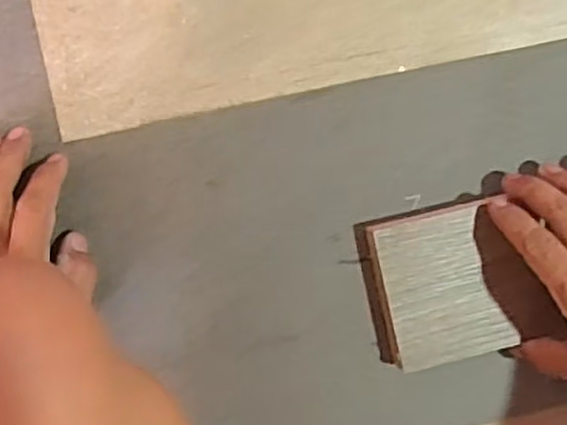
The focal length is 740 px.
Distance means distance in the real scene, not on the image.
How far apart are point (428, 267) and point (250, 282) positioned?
0.112m

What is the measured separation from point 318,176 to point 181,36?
4.90 inches

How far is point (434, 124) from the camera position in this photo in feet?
1.581

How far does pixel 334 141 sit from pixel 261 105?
0.173 feet

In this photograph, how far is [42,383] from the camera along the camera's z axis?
248 mm

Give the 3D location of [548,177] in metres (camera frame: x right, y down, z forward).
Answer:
(0.163, -0.022, 0.461)

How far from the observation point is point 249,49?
18.20 inches

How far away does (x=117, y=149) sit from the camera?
1.484ft

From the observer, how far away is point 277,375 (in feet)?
1.565

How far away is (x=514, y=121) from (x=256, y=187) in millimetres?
175

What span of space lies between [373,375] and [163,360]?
5.36 inches

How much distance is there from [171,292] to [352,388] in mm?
133

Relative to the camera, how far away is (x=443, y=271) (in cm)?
46.4

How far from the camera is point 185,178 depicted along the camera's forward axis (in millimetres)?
463

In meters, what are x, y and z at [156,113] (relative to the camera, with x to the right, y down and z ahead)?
(-0.080, -0.062, 0.458)

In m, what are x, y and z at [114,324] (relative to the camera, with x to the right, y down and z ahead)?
(-0.106, 0.070, 0.459)

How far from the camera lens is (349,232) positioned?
0.478 m

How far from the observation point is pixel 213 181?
0.466 m
